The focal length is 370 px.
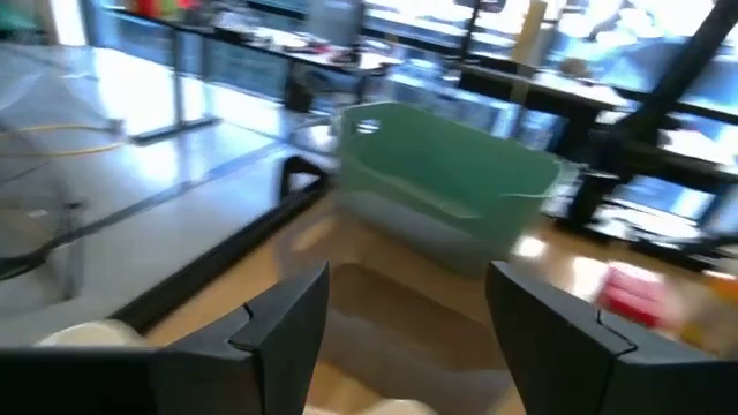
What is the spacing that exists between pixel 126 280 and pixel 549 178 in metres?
1.540

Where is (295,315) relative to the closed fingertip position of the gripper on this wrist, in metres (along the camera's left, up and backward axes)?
(0.026, -0.002, 0.033)

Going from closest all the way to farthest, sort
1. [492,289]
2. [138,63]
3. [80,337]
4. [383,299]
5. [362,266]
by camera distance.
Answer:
[492,289], [80,337], [383,299], [362,266], [138,63]

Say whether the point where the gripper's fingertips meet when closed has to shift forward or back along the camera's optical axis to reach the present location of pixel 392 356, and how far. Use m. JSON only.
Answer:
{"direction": "forward", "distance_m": 0.138}

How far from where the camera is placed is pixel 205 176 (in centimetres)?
224.2

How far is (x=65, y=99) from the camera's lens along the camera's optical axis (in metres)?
2.826

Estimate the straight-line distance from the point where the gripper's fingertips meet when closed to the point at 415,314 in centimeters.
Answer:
25.9

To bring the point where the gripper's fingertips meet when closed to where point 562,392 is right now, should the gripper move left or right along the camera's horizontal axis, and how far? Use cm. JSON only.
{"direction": "right", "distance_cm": 2.6}

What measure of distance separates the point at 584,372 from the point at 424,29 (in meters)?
3.309

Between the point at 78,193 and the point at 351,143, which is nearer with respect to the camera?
the point at 351,143

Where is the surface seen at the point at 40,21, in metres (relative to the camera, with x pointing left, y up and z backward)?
(3.413, 1.956, -3.814)

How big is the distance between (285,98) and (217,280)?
3.574m

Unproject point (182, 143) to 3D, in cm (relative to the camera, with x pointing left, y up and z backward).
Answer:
(132.0, 47.1, -258.4)

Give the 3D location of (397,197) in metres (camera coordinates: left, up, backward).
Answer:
(-0.027, 0.015, -0.414)

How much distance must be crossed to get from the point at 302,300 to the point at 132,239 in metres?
1.871

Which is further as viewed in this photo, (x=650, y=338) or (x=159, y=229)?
(x=159, y=229)

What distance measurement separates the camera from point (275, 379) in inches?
2.61

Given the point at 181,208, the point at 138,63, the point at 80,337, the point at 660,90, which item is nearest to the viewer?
the point at 80,337

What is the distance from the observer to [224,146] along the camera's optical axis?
269.1 cm

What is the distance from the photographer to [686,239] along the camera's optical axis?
551mm

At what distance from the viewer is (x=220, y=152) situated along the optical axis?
2.581 meters

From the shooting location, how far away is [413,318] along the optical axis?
1.142 feet

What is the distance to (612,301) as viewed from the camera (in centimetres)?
30.0

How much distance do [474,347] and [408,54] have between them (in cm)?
311.5

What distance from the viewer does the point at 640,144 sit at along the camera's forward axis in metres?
0.489

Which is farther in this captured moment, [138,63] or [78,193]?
[138,63]

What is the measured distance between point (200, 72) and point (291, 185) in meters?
3.992
